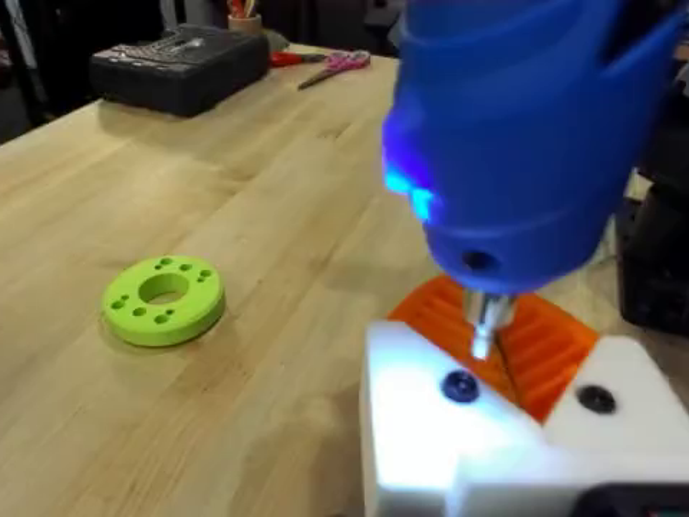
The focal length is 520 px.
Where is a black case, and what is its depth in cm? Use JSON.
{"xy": [172, 76], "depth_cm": 68.6}
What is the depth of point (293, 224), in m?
0.51
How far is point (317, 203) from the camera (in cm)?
54.6
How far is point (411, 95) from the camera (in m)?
0.09
